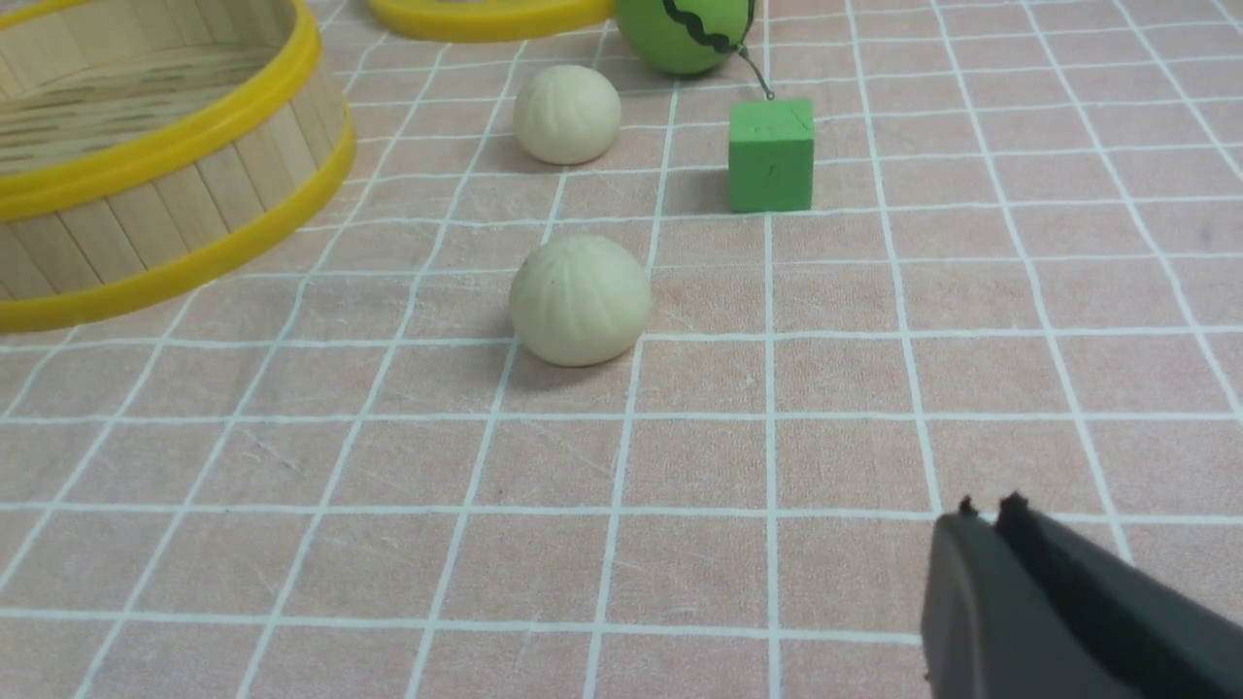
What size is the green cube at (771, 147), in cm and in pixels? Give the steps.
True size ≈ 4.9 cm
Edge pixels: (771, 100), (771, 211)
Size in the image = 211 − 100 = 111 px
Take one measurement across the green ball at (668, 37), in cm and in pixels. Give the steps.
True size ≈ 6.6 cm
Edge pixels: (622, 37), (744, 37)
Size in the image = 744 − 622 = 122 px
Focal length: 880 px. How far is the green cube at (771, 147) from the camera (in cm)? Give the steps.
Depth = focal length × true size ÷ size in the image = 880 × 4.9 ÷ 111 = 38.8 cm
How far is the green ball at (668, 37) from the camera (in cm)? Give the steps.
Depth = focal length × true size ÷ size in the image = 880 × 6.6 ÷ 122 = 47.6 cm
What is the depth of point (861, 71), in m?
0.482
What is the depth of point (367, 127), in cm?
49.9
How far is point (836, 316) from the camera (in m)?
0.340
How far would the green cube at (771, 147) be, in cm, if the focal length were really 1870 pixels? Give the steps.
Depth = focal length × true size ÷ size in the image = 1870 × 4.9 ÷ 111 = 82.5 cm
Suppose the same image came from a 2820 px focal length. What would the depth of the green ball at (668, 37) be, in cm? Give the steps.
Depth = focal length × true size ÷ size in the image = 2820 × 6.6 ÷ 122 = 152.6 cm
